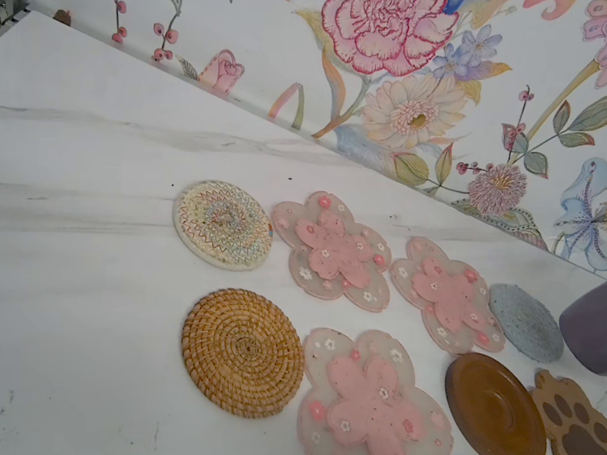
- camera depth of the fuzzy grey-blue round near (525, 321) (inches): 22
- sensor-to-point (333, 105) distance (inches): 24
- point (300, 171) z-depth (inches): 21
- dist point (39, 177) to point (97, 68) (inches): 7
- lens-to-point (558, 175) distance (inches): 27
- sensor-to-point (97, 68) distance (inches): 19
